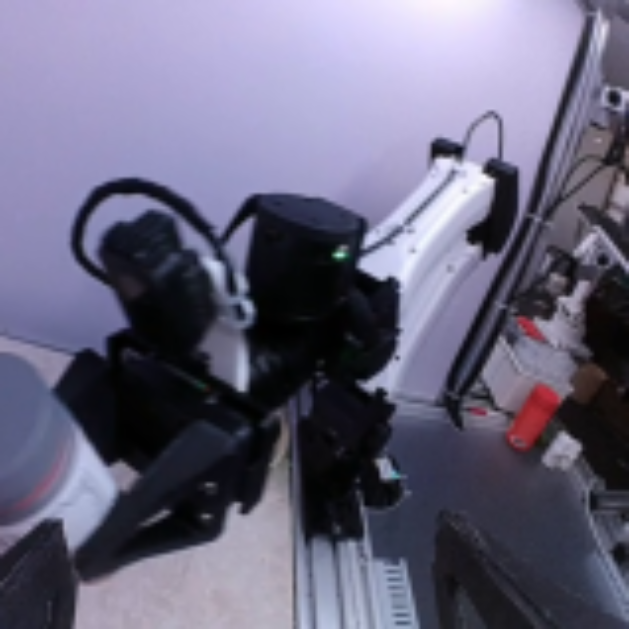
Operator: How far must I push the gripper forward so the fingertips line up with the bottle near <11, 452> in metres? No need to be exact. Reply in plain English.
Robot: The bottle near <11, 452> is 0.02 meters ahead.
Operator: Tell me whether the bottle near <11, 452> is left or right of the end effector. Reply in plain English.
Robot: Looks like left.
